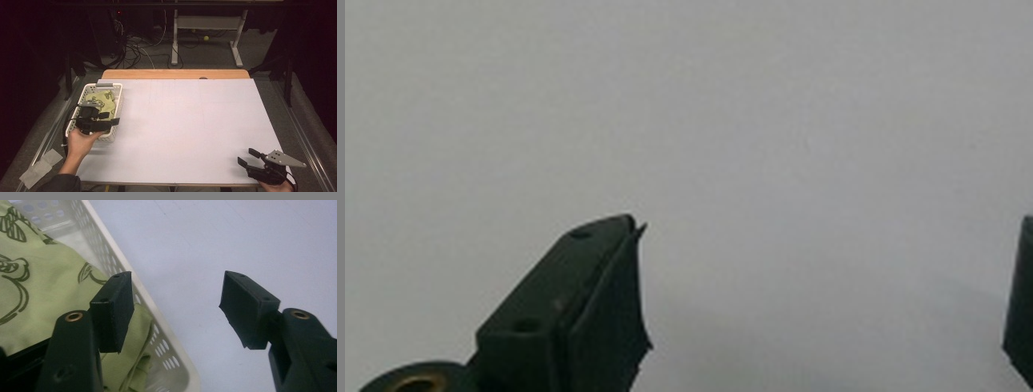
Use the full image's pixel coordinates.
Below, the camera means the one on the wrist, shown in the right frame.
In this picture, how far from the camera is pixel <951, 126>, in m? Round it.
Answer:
Approximately 0.17 m.
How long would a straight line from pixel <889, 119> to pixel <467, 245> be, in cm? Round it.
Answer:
I'd say 12 cm.
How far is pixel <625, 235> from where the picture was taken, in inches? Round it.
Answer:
About 4 in.
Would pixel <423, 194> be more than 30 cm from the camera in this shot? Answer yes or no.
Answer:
no
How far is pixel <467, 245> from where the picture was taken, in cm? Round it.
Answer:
18 cm, roughly.
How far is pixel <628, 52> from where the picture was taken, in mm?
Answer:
Roughly 233 mm from the viewpoint.
